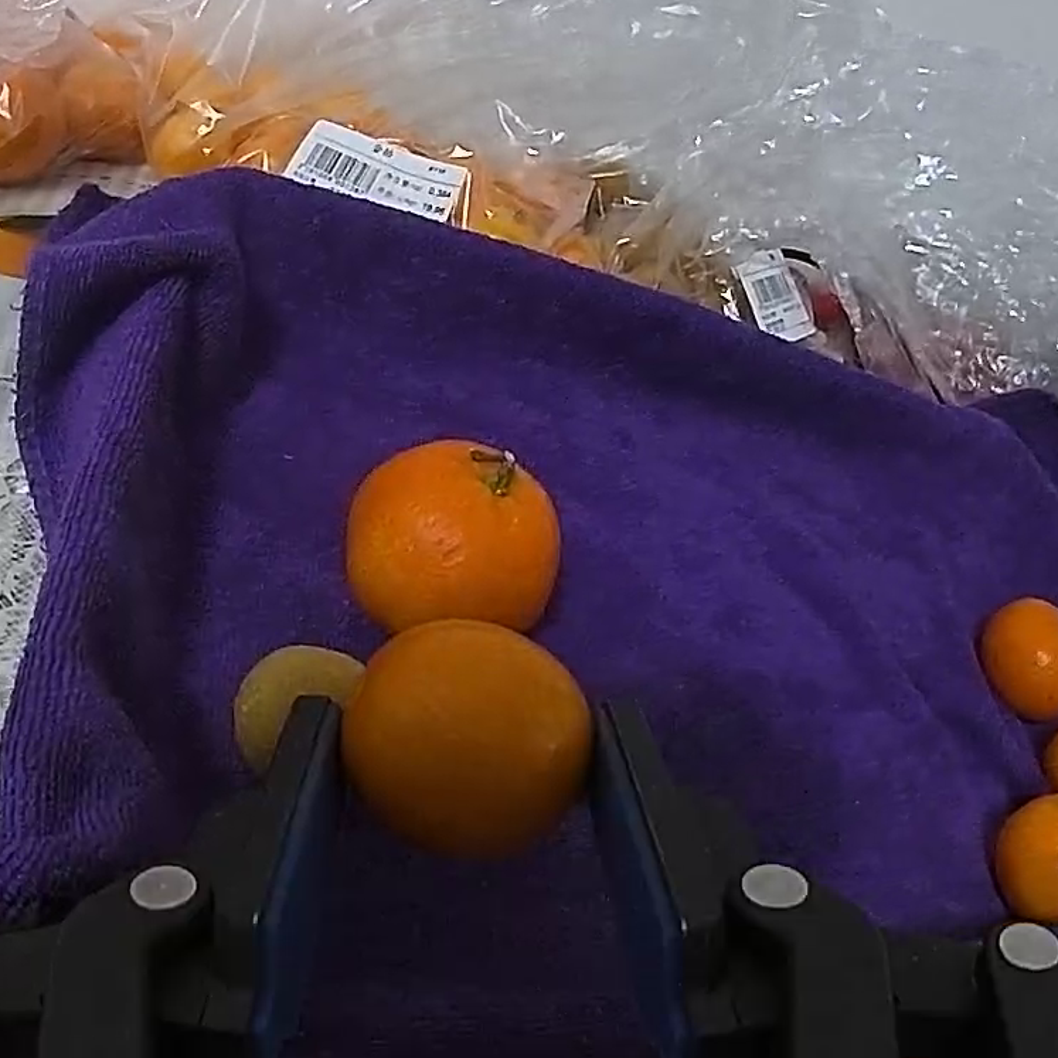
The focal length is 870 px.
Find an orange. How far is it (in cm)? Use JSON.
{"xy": [466, 730], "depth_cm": 10.6}
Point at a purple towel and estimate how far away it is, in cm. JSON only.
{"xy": [798, 544], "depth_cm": 25.3}
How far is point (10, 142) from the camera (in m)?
0.231
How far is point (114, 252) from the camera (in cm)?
16.6
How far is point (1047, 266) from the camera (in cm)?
31.3
